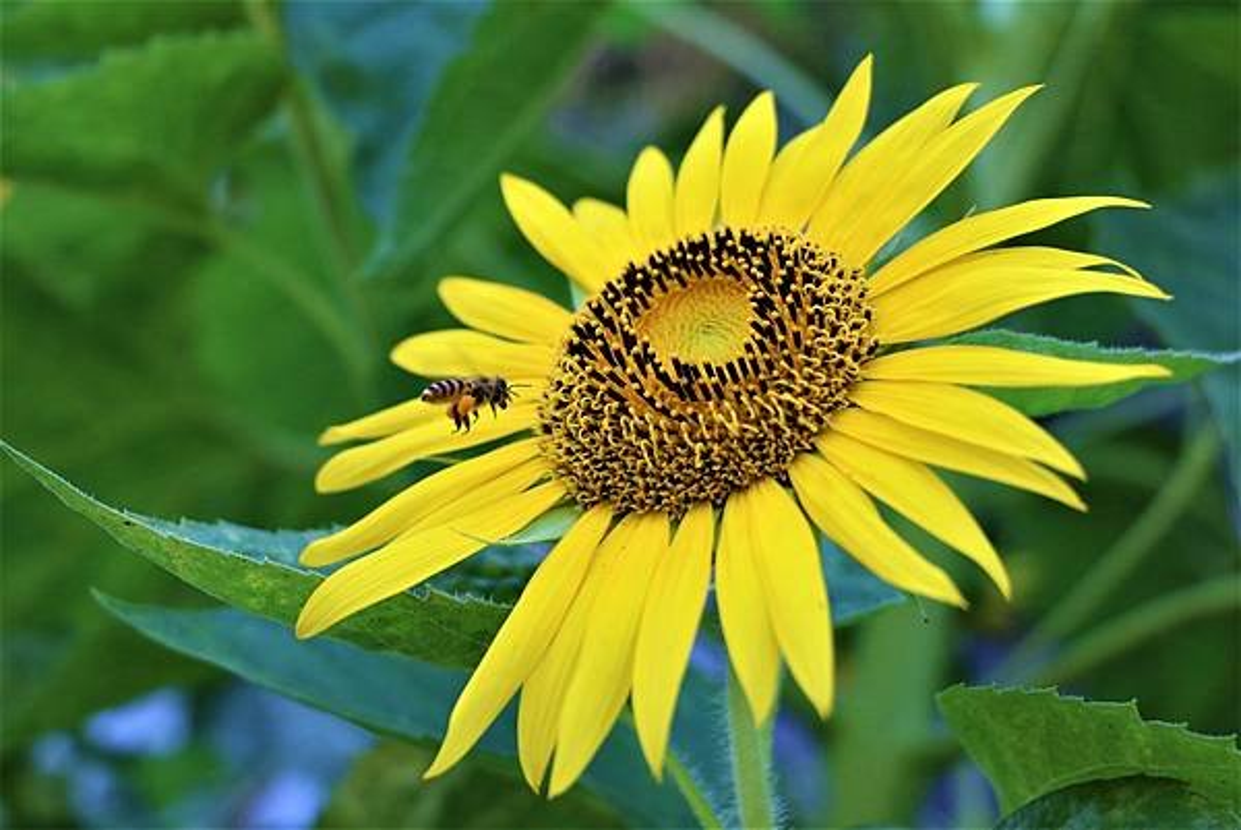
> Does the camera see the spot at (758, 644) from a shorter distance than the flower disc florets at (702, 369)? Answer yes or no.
yes
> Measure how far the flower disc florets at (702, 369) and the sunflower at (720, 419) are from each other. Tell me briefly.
Somewhere around 1.5 centimetres.
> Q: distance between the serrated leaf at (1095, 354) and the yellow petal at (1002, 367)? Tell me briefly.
Approximately 1.6 centimetres.
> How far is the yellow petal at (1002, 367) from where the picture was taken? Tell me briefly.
Approximately 34.6 centimetres.
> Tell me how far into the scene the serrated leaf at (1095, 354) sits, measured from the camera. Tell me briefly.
Roughly 35.6 centimetres.
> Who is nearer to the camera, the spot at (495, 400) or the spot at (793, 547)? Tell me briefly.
The nearer one is the spot at (793, 547).
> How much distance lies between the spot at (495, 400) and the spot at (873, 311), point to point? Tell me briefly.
The distance is about 5.5 centimetres.
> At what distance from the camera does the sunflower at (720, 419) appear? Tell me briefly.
37.0 centimetres or so.
